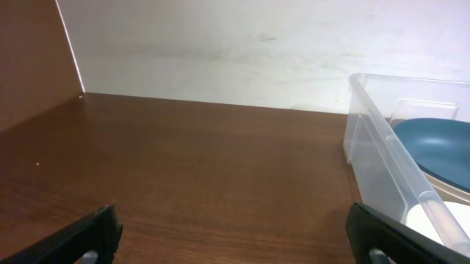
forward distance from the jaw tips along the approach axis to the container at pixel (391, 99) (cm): 33.8
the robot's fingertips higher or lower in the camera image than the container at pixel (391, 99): lower
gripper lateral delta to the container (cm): right: 27.9
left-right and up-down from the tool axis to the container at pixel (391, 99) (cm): right: 27.9, then down: 6.1
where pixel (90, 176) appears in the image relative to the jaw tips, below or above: above
